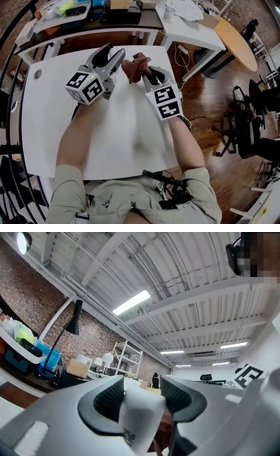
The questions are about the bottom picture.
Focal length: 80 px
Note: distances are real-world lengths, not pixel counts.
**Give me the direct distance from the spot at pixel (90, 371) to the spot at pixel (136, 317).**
Somewhere around 1987 mm.

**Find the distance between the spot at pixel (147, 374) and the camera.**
Roughly 4586 mm from the viewpoint.

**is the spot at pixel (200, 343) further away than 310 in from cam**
No

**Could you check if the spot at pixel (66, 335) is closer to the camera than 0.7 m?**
No

